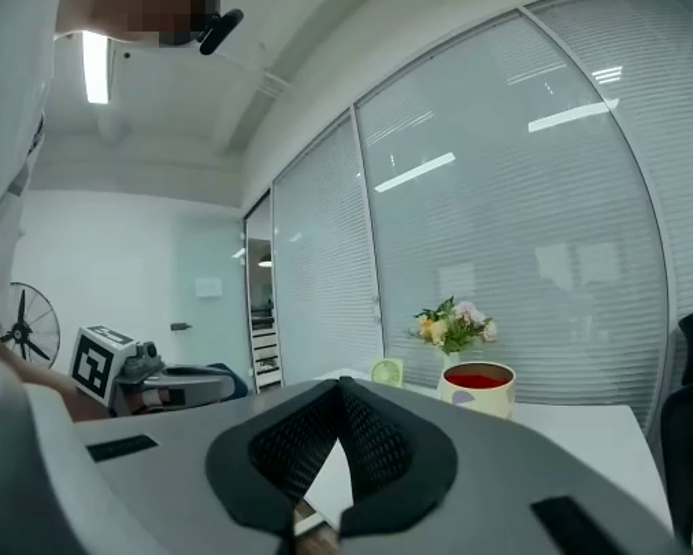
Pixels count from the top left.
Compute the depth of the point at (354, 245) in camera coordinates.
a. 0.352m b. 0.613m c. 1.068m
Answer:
c
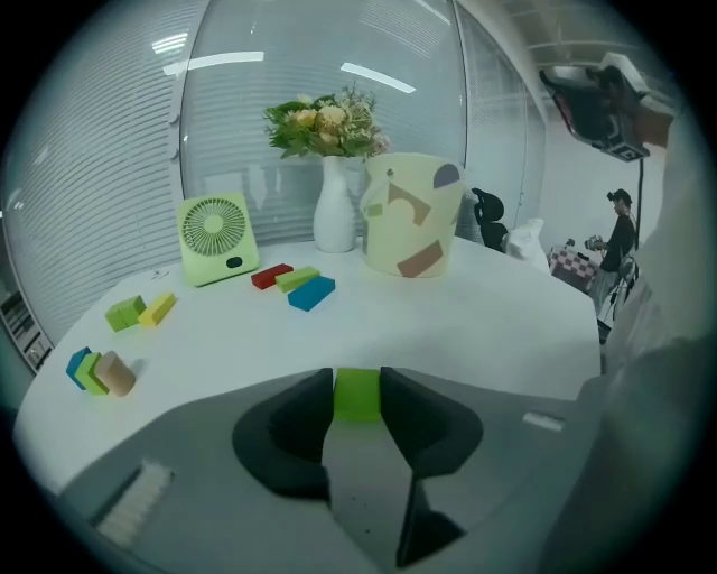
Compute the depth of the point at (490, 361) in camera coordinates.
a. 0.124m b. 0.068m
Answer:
a
